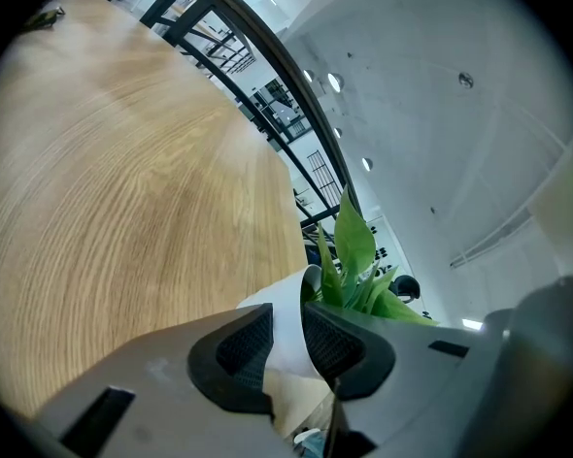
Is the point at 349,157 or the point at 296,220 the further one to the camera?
the point at 349,157

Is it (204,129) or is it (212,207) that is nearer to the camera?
(212,207)

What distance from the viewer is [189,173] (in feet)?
0.562

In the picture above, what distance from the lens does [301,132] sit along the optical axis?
696.2 centimetres

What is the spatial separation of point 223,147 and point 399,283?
3.515 ft

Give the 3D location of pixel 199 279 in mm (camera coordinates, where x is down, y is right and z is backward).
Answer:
(52, -89, -132)

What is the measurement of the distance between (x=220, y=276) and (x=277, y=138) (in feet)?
2.364

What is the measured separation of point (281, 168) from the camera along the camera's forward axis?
1.855 feet

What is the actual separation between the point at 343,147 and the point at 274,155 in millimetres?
7293

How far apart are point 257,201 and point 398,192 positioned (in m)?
5.873

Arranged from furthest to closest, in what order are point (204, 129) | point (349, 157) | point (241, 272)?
point (349, 157) > point (204, 129) > point (241, 272)

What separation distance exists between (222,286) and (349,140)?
7.745m

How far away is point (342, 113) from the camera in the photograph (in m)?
5.071

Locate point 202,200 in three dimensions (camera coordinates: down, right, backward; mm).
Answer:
(-38, -110, -176)

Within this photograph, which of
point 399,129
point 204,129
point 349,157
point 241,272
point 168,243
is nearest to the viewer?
point 168,243

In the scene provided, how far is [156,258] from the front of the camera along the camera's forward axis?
0.339ft

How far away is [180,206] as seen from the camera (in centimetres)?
14.4

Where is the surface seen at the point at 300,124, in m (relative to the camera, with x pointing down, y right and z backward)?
(-5.405, 0.736, -6.686)

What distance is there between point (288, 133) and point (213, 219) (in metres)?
8.405

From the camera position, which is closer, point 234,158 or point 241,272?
point 241,272

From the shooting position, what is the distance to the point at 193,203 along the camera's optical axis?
16.2cm

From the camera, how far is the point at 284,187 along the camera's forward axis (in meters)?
0.494

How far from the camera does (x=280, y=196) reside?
0.422 metres
